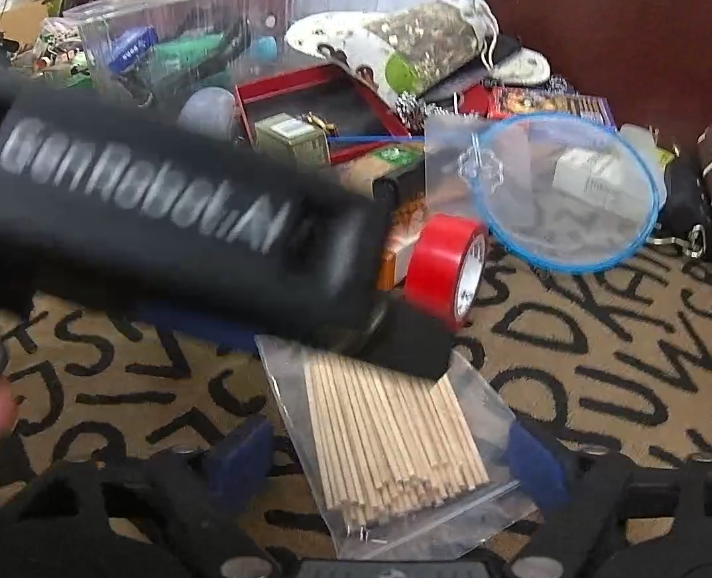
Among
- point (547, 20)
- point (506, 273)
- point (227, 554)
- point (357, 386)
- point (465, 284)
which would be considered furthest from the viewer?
point (547, 20)

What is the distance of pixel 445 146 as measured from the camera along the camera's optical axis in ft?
0.758

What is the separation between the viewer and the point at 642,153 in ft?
0.924

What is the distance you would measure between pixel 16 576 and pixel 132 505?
0.031 meters

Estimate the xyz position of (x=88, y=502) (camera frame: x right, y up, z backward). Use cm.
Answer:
(-4.4, -3.4, -6.7)

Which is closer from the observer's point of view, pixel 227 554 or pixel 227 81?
pixel 227 554

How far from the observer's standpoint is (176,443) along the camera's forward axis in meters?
0.158

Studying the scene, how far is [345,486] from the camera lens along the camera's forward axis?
0.139m

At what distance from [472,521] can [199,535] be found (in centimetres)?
9.7

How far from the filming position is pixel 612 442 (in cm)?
15.3

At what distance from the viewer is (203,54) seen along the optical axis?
1.256 feet

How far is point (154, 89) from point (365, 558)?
40.1cm

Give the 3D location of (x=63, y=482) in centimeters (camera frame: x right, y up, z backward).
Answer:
(-5.3, -3.3, -7.2)

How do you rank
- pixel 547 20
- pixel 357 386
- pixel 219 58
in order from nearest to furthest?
pixel 357 386 → pixel 547 20 → pixel 219 58

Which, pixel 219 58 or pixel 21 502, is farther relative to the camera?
pixel 219 58

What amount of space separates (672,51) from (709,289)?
203 mm

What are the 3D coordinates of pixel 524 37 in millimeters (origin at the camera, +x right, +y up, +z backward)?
(144, 225, -378)

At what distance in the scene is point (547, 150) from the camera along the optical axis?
234 millimetres

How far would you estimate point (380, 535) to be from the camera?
0.130 metres

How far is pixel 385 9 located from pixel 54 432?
19.09 inches

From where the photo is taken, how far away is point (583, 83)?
355mm

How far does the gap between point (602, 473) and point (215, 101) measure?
1.207ft

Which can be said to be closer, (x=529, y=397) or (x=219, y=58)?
(x=529, y=397)
